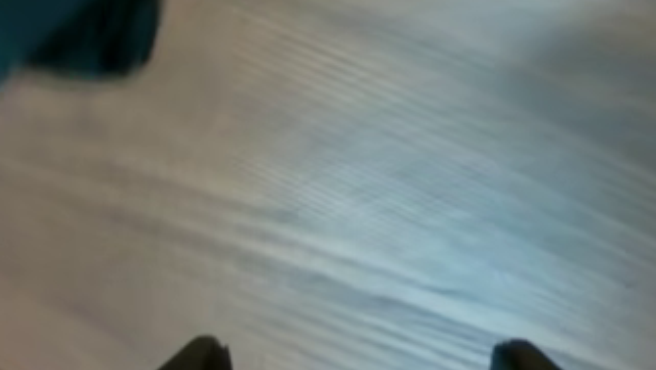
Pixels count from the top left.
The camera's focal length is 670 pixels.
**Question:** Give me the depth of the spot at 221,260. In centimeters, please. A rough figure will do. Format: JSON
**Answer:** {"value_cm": 30}

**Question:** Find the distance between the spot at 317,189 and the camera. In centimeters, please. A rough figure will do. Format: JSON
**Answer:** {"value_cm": 26}

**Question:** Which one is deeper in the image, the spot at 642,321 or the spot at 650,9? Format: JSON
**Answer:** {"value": "spot at 642,321"}

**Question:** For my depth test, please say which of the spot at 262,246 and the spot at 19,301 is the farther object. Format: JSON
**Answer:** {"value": "spot at 19,301"}

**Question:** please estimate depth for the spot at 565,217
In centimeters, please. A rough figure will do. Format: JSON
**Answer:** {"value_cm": 22}

